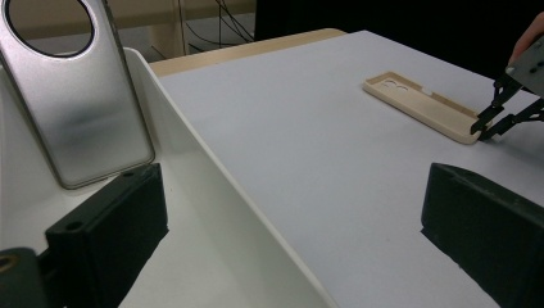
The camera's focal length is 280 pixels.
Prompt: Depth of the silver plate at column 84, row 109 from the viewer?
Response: 22.4 centimetres

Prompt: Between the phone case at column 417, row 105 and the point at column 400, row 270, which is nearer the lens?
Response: the point at column 400, row 270

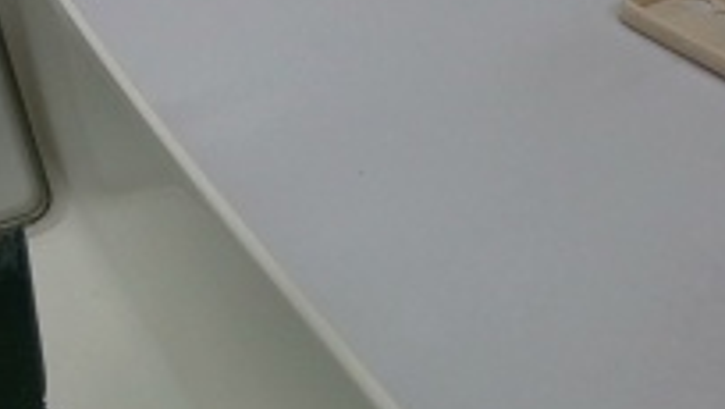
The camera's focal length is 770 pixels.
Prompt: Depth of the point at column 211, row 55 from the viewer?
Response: 36.6 centimetres

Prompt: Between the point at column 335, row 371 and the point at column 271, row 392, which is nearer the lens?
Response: the point at column 335, row 371

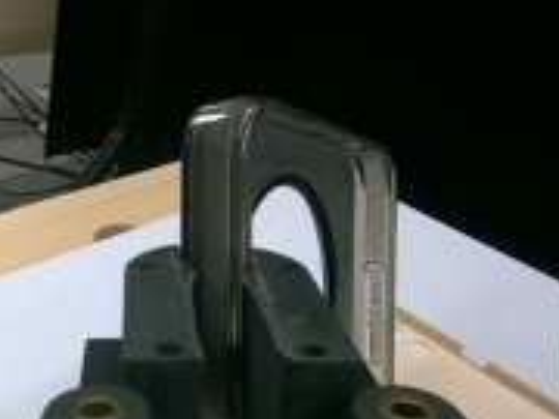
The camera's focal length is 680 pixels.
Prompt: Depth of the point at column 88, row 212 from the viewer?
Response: 55.5 centimetres

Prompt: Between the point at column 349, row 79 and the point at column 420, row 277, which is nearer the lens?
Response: the point at column 420, row 277

